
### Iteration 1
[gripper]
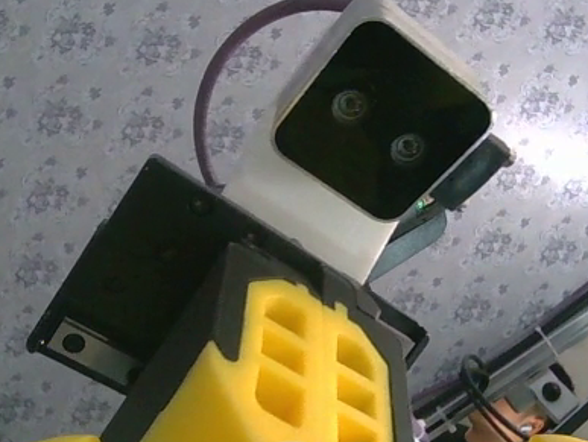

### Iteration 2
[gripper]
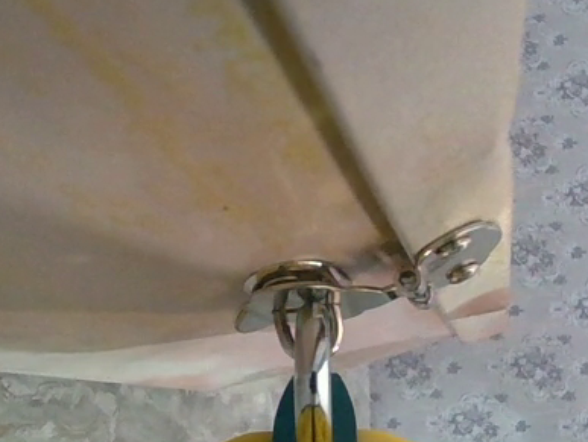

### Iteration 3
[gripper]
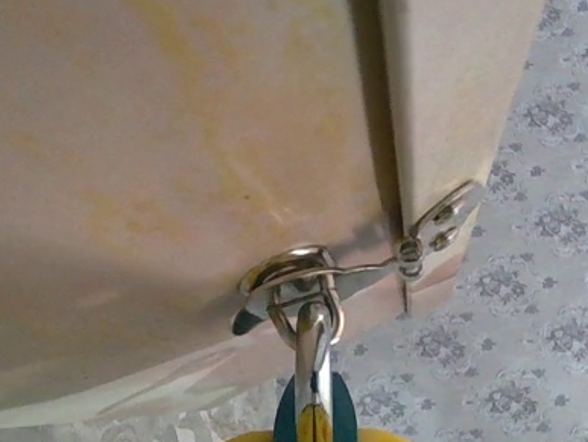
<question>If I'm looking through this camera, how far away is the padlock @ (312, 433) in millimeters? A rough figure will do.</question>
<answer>73</answer>
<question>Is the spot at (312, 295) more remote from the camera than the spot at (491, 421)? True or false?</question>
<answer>false</answer>
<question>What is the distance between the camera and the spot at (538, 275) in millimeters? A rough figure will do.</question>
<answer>586</answer>
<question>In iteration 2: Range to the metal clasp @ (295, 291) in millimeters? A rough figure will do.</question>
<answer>85</answer>
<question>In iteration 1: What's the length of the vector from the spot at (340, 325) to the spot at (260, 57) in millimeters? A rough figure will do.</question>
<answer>557</answer>
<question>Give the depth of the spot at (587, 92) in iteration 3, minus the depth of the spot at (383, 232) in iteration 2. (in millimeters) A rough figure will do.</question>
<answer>536</answer>
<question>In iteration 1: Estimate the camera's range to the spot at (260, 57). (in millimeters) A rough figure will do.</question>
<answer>638</answer>
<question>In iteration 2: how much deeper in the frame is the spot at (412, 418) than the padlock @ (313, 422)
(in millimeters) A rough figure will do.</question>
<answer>529</answer>
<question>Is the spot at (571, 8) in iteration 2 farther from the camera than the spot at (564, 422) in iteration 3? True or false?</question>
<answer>true</answer>
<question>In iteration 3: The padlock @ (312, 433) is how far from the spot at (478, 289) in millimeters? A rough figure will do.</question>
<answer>552</answer>
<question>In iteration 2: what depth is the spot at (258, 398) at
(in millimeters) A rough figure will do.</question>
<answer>330</answer>
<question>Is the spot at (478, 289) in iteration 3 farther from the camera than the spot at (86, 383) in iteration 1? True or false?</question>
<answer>false</answer>
